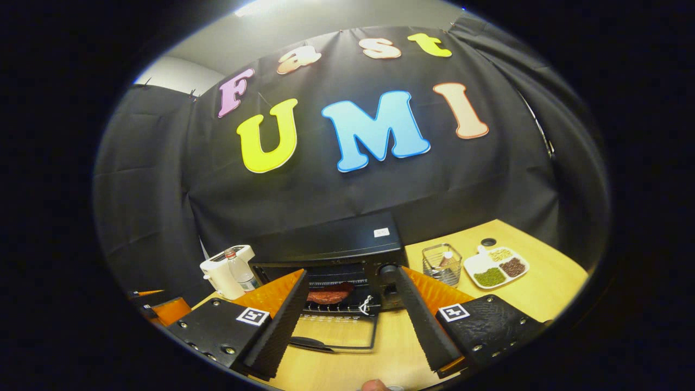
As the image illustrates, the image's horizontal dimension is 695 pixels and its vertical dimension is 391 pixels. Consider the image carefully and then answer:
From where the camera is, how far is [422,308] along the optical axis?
0.08 m

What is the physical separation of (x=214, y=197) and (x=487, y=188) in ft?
3.98

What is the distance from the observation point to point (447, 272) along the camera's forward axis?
0.31 meters

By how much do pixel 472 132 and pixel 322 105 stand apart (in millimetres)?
588

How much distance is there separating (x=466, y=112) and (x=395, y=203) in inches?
19.92

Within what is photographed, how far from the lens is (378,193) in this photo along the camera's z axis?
23.26 inches

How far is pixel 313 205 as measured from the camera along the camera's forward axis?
0.64 meters

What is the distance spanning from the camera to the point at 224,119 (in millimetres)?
645

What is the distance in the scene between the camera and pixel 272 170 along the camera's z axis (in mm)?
642

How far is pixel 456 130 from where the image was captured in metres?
0.51

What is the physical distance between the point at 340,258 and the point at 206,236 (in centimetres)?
88.7

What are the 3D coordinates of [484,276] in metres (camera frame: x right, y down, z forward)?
(0.309, 0.202, 0.273)

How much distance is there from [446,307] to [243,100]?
1.03 metres

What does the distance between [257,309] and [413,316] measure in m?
0.10

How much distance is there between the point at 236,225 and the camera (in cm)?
70.8

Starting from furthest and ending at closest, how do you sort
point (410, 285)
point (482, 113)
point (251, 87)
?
point (251, 87)
point (482, 113)
point (410, 285)

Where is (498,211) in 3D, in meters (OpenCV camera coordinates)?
(0.595, 0.058, 0.509)

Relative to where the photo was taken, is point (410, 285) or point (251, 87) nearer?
point (410, 285)

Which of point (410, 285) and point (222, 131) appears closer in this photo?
point (410, 285)

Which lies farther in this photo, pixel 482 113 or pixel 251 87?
pixel 251 87

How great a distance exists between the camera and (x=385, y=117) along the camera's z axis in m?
0.55

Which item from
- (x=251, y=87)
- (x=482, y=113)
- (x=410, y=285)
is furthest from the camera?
(x=251, y=87)

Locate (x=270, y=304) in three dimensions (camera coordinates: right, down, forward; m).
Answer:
(-0.049, 0.074, 0.081)
